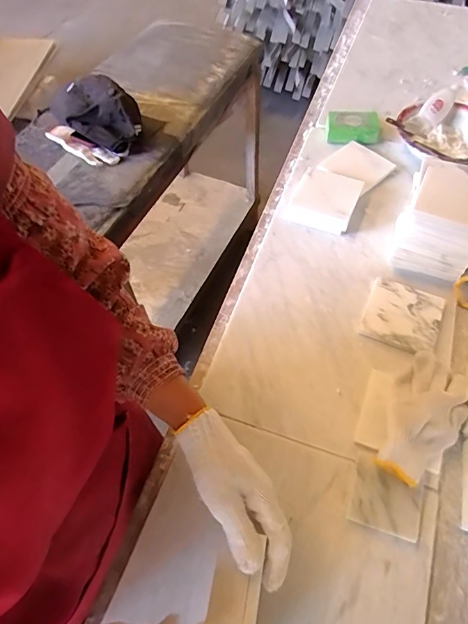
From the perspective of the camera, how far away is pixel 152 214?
5.458ft

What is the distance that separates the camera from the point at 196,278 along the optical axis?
4.839ft

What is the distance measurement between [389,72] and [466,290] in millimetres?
669

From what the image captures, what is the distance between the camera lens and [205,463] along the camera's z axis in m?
0.38

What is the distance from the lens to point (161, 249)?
1575 millimetres

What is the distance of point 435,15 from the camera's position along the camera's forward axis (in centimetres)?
106.1

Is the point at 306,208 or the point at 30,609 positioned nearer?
the point at 30,609

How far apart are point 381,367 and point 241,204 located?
1265 mm

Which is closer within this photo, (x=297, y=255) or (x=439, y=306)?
(x=439, y=306)

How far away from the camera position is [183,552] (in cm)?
46.5

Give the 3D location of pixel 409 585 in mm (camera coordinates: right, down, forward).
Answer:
(184, 286, 440)

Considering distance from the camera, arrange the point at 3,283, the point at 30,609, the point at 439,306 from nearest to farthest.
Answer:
the point at 3,283 < the point at 30,609 < the point at 439,306

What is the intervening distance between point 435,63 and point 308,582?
42.98 inches

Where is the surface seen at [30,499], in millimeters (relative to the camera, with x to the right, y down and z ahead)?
(-119, 110, 246)

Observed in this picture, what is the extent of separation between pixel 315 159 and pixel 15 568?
0.77 m

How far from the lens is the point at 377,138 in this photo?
2.657ft

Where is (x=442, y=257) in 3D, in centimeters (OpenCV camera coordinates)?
(29.7, -7.8, 60.0)

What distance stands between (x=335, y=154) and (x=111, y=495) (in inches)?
27.38

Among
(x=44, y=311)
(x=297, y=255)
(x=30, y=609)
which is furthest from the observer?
(x=297, y=255)

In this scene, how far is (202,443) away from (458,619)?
32.7 centimetres

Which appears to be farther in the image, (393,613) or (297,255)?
(297,255)

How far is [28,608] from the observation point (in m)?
0.33

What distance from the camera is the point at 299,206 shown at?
712mm
